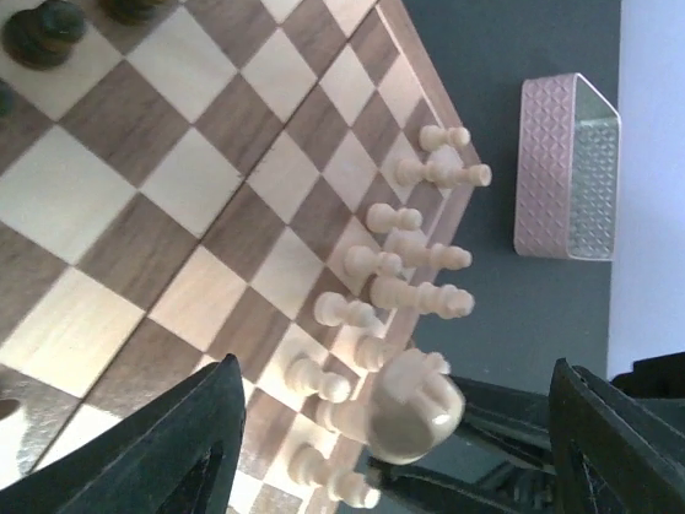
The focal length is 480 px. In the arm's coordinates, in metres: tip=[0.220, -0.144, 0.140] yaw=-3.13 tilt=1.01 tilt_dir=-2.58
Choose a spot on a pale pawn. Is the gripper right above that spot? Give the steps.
Pale pawn: at (307, 379)
Going straight down, the gripper lands at: (141, 323)
Gap right in the picture ≈ 0.066 m
Gap up in the picture ≈ -0.032 m
Picture right, in the arm's axes = (cos(yaw), sin(yaw)) = (cos(-3.13), sin(-3.13)) = (-1.000, -0.012)
Picture up, in the arm's axes = (-sin(yaw), cos(yaw)) = (0.012, -1.000)
Move = gap right × picture right + gap up × picture up = 0.066 × (-1.000, -0.012) + (-0.032) × (0.012, -1.000) = (-0.066, 0.031) m
New position = tip + move = (0.220, -0.144) + (-0.066, 0.031) = (0.154, -0.113) m
Length of the move = √((-0.066)² + 0.031²) = 0.073 m
Lined up (within 0.02 m)? 0.073 ≥ 0.02, so no
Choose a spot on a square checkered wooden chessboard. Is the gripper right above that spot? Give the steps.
Square checkered wooden chessboard: at (194, 169)
Going straight down, the gripper lands at: (141, 323)
Gap right in the picture ≈ 0.018 m
Gap up in the picture ≈ 0.054 m
Picture right, in the arm's axes = (cos(yaw), sin(yaw)) = (cos(-3.13), sin(-3.13)) = (-1.000, -0.012)
Picture up, in the arm's axes = (-sin(yaw), cos(yaw)) = (0.012, -1.000)
Move = gap right × picture right + gap up × picture up = 0.018 × (-1.000, -0.012) + 0.054 × (0.012, -1.000) = (-0.017, -0.054) m
New position = tip + move = (0.220, -0.144) + (-0.017, -0.054) = (0.203, -0.198) m
Length of the move = √((-0.017)² + (-0.054)²) = 0.057 m
Lined up (within 0.02 m)? 0.057 ≥ 0.02, so no
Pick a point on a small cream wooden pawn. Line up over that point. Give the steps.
Small cream wooden pawn: at (383, 218)
Going straight down, the gripper lands at: (141, 323)
Gap right in the picture ≈ 0.115 m
Gap up in the picture ≈ 0.038 m
Picture right, in the arm's axes = (cos(yaw), sin(yaw)) = (cos(-3.13), sin(-3.13)) = (-1.000, -0.012)
Picture up, in the arm's axes = (-sin(yaw), cos(yaw)) = (0.012, -1.000)
Move = gap right × picture right + gap up × picture up = 0.115 × (-1.000, -0.012) + 0.038 × (0.012, -1.000) = (-0.115, -0.039) m
New position = tip + move = (0.220, -0.144) + (-0.115, -0.039) = (0.105, -0.183) m
Length of the move = √((-0.115)² + (-0.039)²) = 0.121 m
Lined up to begin with (within 0.02 m)? 0.121 ≥ 0.02, so no
